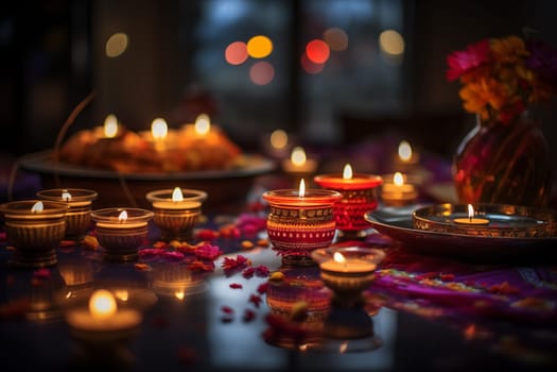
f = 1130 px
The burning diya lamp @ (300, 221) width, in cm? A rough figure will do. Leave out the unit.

8

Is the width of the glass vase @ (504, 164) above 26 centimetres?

no

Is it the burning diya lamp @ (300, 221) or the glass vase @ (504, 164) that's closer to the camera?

burning diya lamp

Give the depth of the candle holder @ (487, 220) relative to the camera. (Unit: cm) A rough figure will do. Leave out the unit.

117

